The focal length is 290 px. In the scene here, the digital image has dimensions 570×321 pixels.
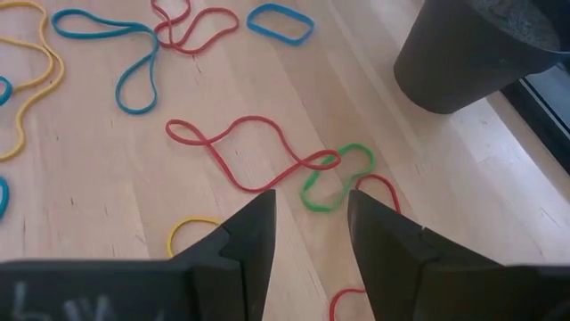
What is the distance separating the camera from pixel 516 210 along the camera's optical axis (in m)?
0.253

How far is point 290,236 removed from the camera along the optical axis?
0.640 feet

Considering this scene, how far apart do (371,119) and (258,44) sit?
4.90 inches

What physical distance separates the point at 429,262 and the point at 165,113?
20.1 cm

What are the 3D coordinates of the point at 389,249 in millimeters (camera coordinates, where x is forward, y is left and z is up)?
(72, -26, -23)

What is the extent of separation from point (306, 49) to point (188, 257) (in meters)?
0.257

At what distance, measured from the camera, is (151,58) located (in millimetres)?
231

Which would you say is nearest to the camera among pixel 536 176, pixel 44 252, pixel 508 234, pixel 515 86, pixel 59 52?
pixel 44 252

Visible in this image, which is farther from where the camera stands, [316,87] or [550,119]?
[550,119]

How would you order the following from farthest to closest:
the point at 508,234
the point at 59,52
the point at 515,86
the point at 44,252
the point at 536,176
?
the point at 515,86, the point at 536,176, the point at 508,234, the point at 59,52, the point at 44,252

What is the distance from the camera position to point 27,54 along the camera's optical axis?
207 mm

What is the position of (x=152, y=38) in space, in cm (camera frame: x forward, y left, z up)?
(24.1, 11.0, 10.1)

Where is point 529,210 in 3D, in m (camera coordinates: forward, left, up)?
(0.257, -0.220, -0.047)

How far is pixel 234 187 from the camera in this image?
0.201 m

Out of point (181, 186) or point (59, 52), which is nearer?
point (181, 186)

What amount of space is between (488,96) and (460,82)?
11.0cm

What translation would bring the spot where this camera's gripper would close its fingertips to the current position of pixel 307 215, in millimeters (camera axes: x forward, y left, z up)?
(96, -6, -21)

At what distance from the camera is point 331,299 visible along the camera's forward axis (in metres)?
0.183

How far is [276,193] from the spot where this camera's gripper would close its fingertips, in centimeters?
9.9

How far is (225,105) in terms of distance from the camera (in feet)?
0.750

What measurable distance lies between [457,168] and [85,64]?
12.52 inches

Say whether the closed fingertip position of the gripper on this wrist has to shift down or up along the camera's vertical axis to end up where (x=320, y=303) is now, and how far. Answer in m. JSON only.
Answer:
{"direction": "down", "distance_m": 0.072}

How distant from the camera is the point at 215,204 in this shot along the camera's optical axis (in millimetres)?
192

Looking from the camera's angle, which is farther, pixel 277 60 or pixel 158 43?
pixel 277 60

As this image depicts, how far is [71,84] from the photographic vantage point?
0.205 meters

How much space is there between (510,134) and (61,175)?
394 millimetres

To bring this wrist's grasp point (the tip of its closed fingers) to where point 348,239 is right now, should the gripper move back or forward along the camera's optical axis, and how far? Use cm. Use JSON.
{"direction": "forward", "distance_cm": 9.5}
